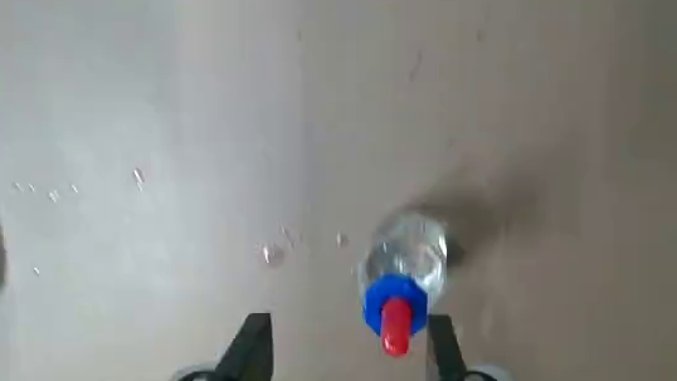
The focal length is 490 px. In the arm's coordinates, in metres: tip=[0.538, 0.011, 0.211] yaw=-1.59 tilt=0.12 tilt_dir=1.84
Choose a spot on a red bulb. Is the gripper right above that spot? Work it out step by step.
Red bulb: pixel (397, 313)
Where the gripper would land: (400, 196)
Gap right in the image ≈ 0.008 m
Gap up in the image ≈ -0.035 m
Image right, in the arm's axes = (cos(yaw), sin(yaw)) = (cos(-1.59), sin(-1.59)) = (-0.019, -1.000)
Image up, in the arm's axes = (-sin(yaw), cos(yaw)) = (1.000, -0.019)
Move = gap right × image right + gap up × image up = 0.008 × (-0.019, -1.000) + (-0.035) × (1.000, -0.019) = (-0.035, -0.007) m
Goal = tip + move = (0.538, 0.011) + (-0.035, -0.007) = (0.503, 0.004) m
Distance to move = √((-0.035)² + (-0.007)²) = 0.036 m
Lined up (within 0.02 m)? 0.036 ≥ 0.02, so no
